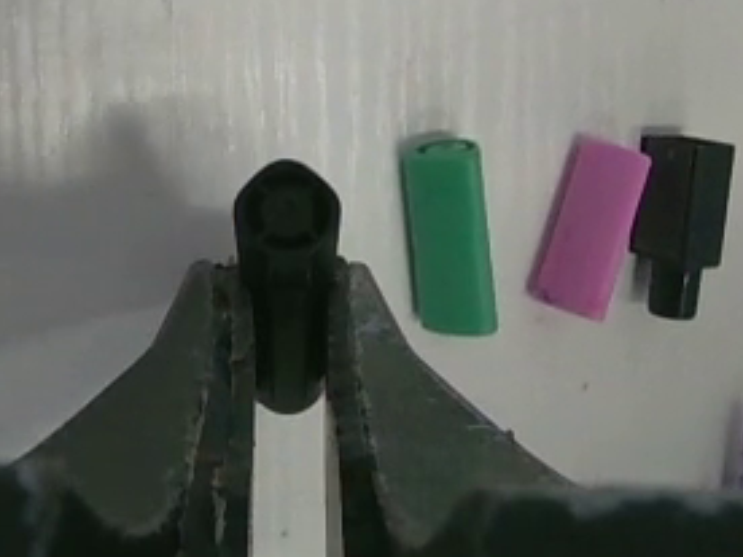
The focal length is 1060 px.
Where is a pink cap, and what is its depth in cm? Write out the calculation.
Position in the image: (585, 246)
Edges: (565, 311), (616, 146)
Size in the image = √((616 - 565)² + (311 - 146)²) = 173 px
Physical size ≈ 2.9 cm
Depth = focal length · physical size / size in the image = 1060 · 2.9 / 173 = 17.8 cm
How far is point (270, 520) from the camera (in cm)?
16.6
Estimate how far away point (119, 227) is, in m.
0.145
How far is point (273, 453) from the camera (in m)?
0.164
